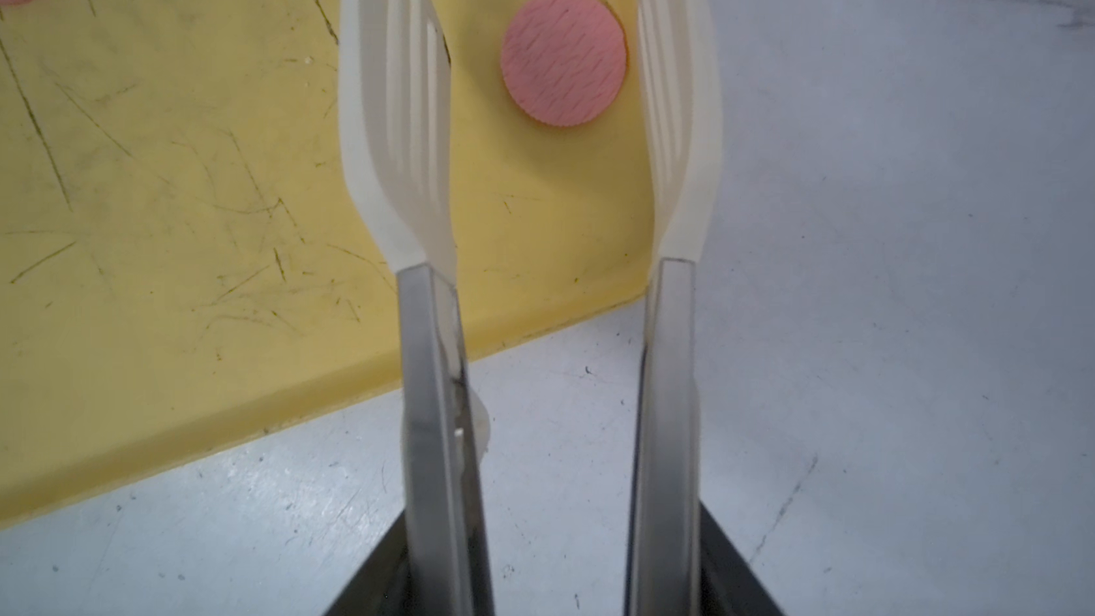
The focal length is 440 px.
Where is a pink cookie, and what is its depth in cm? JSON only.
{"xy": [565, 51], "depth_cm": 14.8}
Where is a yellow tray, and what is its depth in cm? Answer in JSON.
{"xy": [173, 303], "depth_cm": 14.5}
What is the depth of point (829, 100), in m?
0.163
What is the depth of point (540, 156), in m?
0.153
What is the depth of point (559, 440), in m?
0.158
